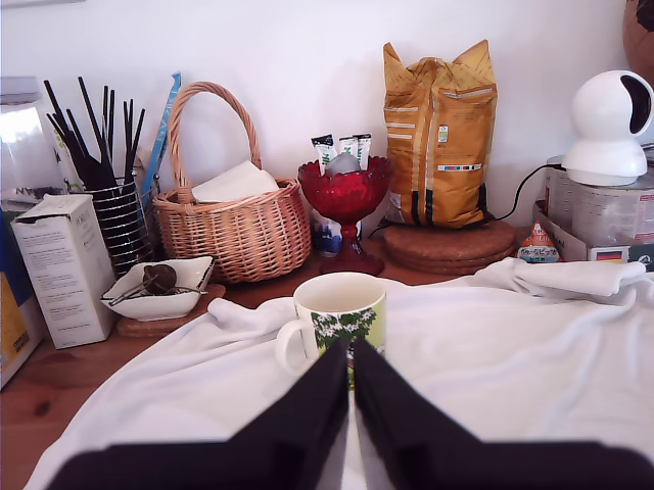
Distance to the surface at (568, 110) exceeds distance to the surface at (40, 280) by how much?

201 mm

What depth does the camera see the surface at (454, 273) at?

608 mm

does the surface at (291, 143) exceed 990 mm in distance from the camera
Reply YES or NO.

NO

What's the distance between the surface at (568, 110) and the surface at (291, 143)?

419 mm

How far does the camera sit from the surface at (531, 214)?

761 mm

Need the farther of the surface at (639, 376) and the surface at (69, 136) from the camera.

The surface at (69, 136)

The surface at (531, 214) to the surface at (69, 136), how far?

685 mm

